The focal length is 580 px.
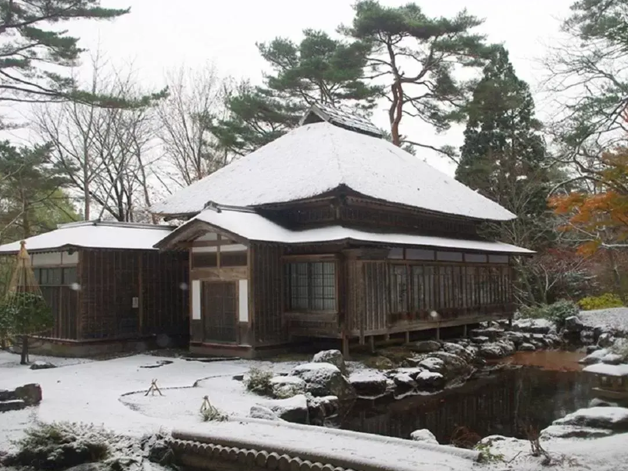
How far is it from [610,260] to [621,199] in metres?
11.9

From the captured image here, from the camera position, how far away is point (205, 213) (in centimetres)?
1431

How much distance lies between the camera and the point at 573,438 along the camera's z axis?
746 centimetres

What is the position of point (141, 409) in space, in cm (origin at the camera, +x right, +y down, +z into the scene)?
(-266, 267, 892)

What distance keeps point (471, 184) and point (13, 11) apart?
21269mm

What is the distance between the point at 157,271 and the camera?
16497mm

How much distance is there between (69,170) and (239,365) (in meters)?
16.6

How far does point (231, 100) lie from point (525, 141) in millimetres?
14567

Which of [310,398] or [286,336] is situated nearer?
[310,398]

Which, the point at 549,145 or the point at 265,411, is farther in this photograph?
the point at 549,145

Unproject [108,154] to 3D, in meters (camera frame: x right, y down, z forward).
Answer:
(-9.21, -3.60, 26.39)

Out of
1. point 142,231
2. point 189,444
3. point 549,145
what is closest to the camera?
point 189,444

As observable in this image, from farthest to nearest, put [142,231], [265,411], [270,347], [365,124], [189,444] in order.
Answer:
[365,124] → [142,231] → [270,347] → [265,411] → [189,444]

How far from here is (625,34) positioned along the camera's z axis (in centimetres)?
905

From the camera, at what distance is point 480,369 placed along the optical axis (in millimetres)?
15379

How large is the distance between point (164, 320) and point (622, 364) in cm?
1192

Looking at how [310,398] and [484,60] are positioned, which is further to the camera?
[484,60]

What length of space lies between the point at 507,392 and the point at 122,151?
2037 cm

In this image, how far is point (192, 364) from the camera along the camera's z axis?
521 inches

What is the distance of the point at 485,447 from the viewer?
20.9 feet

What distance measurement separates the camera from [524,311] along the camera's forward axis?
23.6 metres

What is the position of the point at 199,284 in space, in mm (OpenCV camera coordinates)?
(-2932, 1258, 14896)

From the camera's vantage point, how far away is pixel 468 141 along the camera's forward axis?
29.6 metres
